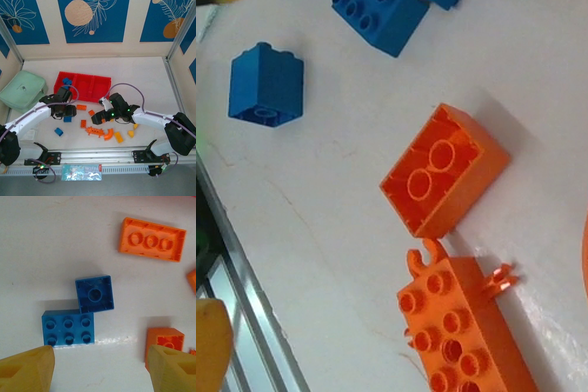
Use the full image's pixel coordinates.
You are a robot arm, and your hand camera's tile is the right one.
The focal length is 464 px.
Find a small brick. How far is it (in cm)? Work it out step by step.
Position in the image: (443, 167)
Edges: (408, 148), (474, 203)
Apparent size = √((474 - 408)² + (203 - 148)²) = 86 px
Actual size ≈ 3.6 cm
Distance = focal length · actual size / apparent size = 464 · 3.6 / 86 = 19.4 cm
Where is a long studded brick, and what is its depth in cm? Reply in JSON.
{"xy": [484, 359], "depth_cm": 16.5}
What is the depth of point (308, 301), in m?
0.257
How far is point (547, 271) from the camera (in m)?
0.176
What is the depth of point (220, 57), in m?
0.371
